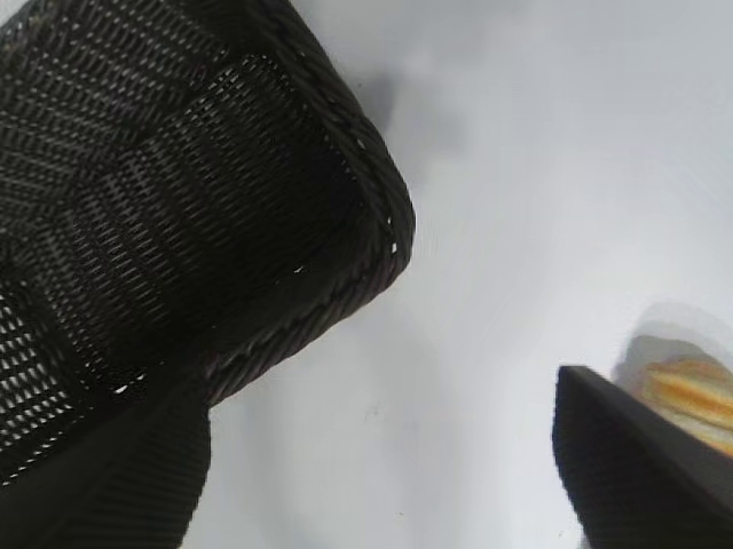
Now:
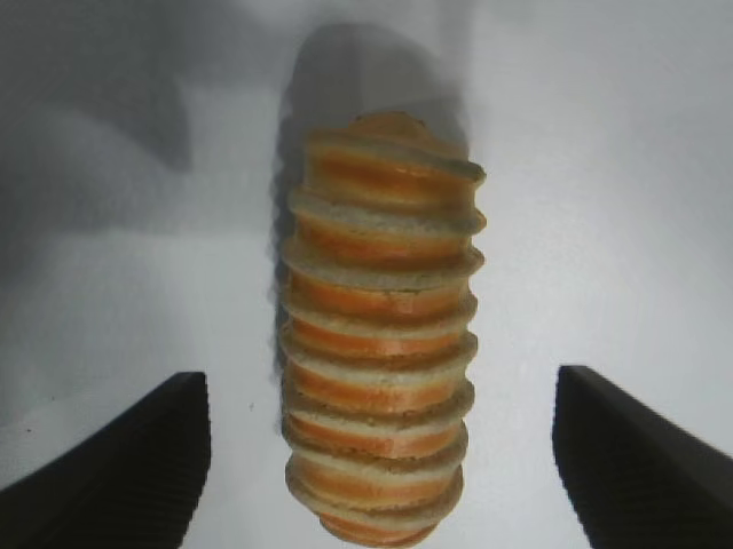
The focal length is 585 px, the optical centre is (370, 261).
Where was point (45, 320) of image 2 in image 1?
[455, 445]
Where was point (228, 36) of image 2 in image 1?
[599, 310]
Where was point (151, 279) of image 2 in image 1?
[522, 434]
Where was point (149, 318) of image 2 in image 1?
[515, 457]
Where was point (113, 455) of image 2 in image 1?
on the gripper
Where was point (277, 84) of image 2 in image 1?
[622, 339]
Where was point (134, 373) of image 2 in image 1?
[497, 489]
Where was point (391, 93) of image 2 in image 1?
[690, 354]
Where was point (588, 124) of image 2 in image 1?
out of view
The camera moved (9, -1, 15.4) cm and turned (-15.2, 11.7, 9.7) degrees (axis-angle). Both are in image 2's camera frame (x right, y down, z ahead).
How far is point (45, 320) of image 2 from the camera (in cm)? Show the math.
Same point in image 1: (455, 445)
Lens distortion: small
Without the rotation = (455, 445) rotated by (15.2, -11.7, -9.7) degrees = (349, 277)
Parallax in x = 349 - 45 = 304 px
Pixels from centre = 349 - 370 = -21 px
Depth = (focal length * move right - pixels from centre * move ahead) / parallax = (585 * 9 - (-21) * 15.4) / 304 = (5265 - (-323.4)) / 304 = 5588.4 / 304 = 18.4 cm
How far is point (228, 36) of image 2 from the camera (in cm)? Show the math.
Same point in image 1: (599, 310)
Lens distortion: small
Without the rotation = (599, 310) rotated by (15.2, -11.7, -9.7) degrees = (465, 127)
Parallax in x = 465 - 228 = 237 px
Pixels from centre = 465 - 370 = 95 px
Depth = (focal length * move right - pixels from centre * move ahead) / parallax = (585 * 9 - 95 * 15.4) / 237 = (5265 - 1463) / 237 = 3802 / 237 = 16.0 cm
